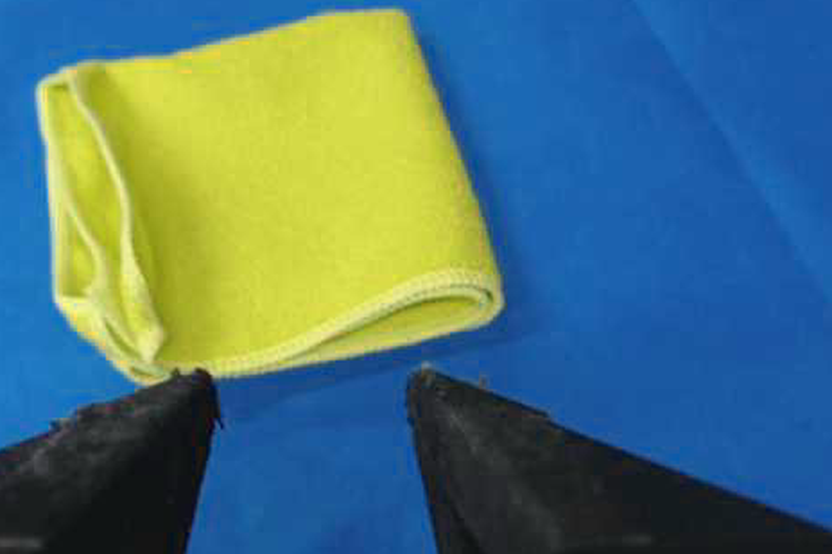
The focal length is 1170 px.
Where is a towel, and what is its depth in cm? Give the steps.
Location: (266, 210)
Edges: (52, 242), (461, 160)
Apparent span = √((461 - 52)² + (242 - 160)²) = 417 px
Actual span ≈ 14.4 cm
Distance from the camera = focal length · actual span / apparent span = 1170 · 14.4 / 417 = 40.4 cm
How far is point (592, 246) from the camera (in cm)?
38.7
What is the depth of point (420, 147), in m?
0.405
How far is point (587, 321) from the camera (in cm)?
36.9
